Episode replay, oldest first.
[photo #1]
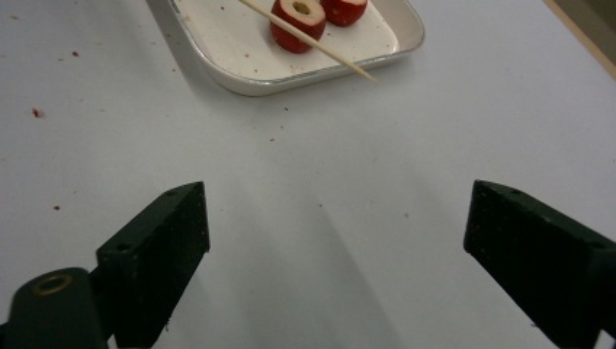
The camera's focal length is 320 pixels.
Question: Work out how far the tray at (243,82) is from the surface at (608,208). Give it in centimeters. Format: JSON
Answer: {"value_cm": 26.2}

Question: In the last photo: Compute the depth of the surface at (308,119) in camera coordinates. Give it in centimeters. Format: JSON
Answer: {"value_cm": 16.6}

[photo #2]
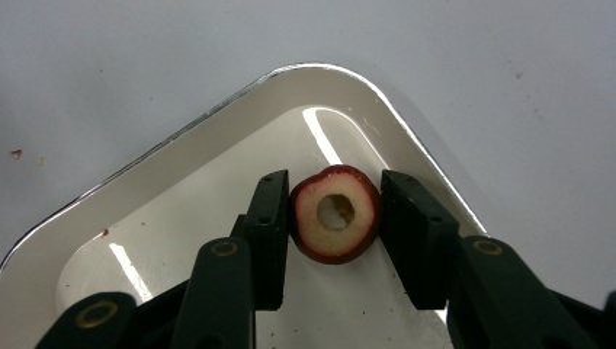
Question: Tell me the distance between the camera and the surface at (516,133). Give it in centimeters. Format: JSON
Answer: {"value_cm": 11.5}

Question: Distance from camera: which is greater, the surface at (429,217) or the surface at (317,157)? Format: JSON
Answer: {"value": "surface at (317,157)"}

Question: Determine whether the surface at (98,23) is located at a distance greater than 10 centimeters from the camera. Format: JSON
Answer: {"value": true}

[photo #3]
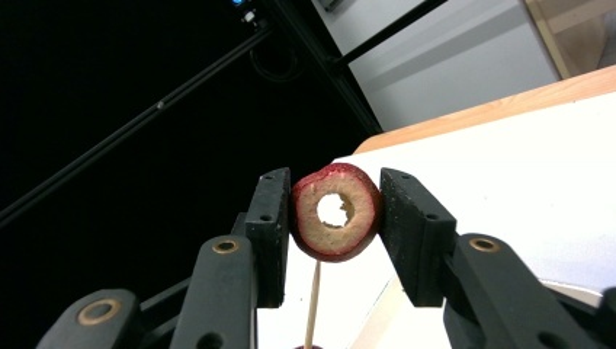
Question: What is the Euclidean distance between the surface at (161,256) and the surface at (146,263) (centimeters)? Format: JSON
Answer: {"value_cm": 5.7}

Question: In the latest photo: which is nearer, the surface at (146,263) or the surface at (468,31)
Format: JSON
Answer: {"value": "surface at (146,263)"}

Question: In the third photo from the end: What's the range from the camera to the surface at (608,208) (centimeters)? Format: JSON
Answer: {"value_cm": 22.1}

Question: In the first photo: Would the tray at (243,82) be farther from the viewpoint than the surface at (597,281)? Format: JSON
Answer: {"value": true}

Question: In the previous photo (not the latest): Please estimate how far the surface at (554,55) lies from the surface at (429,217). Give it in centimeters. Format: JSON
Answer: {"value_cm": 9.9}

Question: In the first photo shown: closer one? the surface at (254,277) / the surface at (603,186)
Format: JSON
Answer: {"value": "surface at (254,277)"}

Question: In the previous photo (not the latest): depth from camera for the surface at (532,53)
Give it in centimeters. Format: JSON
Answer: {"value_cm": 11.9}

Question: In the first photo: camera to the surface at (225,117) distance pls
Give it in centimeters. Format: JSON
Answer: {"value_cm": 15.1}

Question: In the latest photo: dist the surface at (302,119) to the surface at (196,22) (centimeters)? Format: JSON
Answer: {"value_cm": 62.4}

